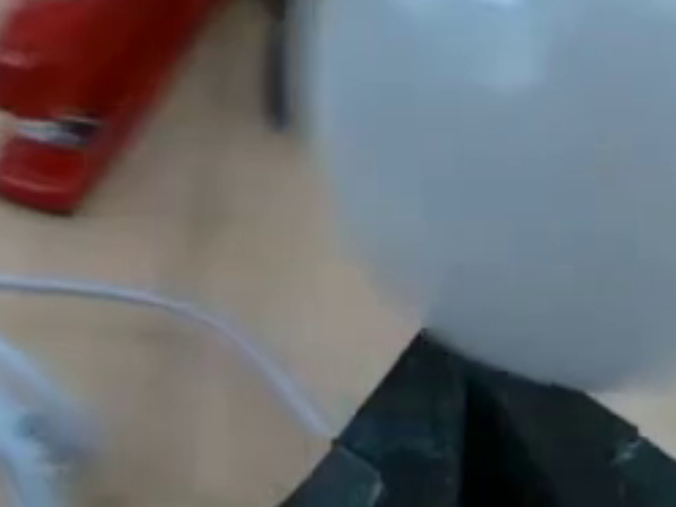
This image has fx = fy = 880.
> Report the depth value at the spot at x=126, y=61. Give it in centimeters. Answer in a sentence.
The range from the camera to the spot at x=126, y=61 is 34.6cm.
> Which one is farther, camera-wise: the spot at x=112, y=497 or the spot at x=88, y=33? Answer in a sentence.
Depth comparison of the spot at x=112, y=497 and the spot at x=88, y=33: the farther is the spot at x=88, y=33.
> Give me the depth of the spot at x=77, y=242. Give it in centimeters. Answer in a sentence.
The camera sees the spot at x=77, y=242 at a depth of 32.2cm.
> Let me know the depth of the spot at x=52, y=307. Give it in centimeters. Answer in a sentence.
The distance from the camera to the spot at x=52, y=307 is 30.5cm.
